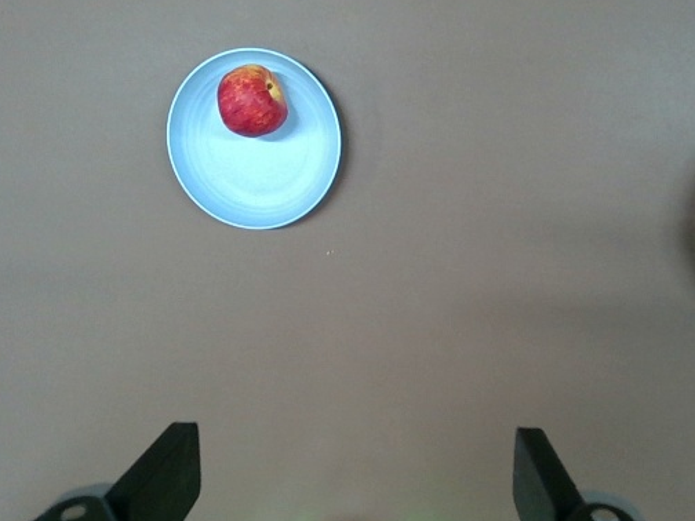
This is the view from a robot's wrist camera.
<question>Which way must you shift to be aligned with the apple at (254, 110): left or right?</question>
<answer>Left</answer>
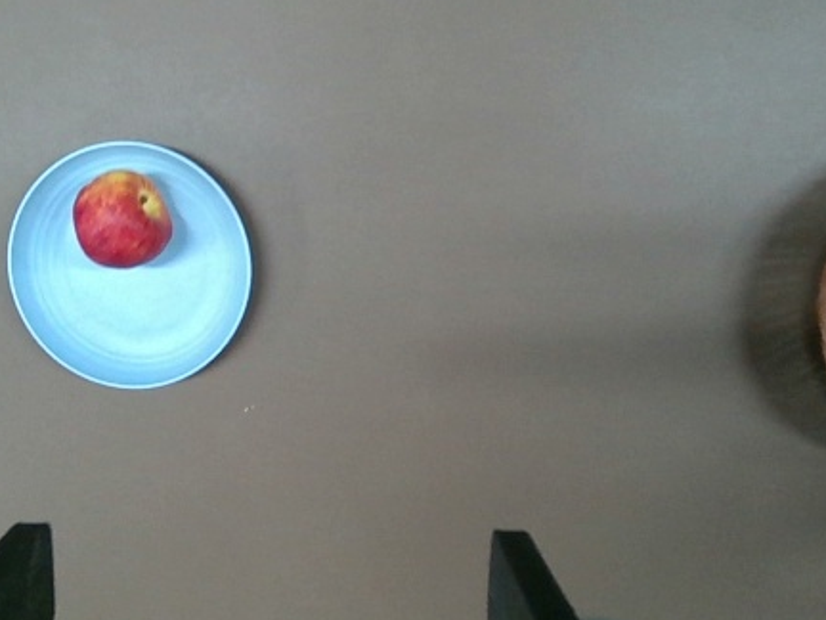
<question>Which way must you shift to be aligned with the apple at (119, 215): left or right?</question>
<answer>Left</answer>
